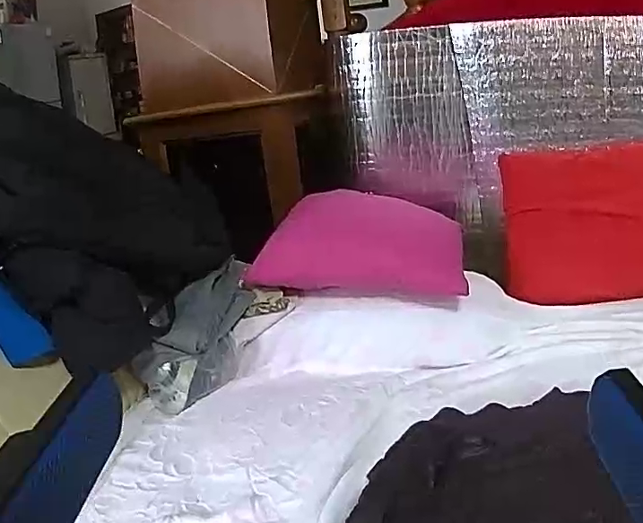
In this image, which is closer: the point at (485, 434) or the point at (454, 236)?
the point at (485, 434)
distance from camera to the point at (602, 105)?
about 1.16 meters
Kindly provide the distance between the point at (602, 105) and the point at (412, 109).
about 0.48 meters
Compute the depth of the point at (213, 56) in camera coordinates.
about 1.23 meters
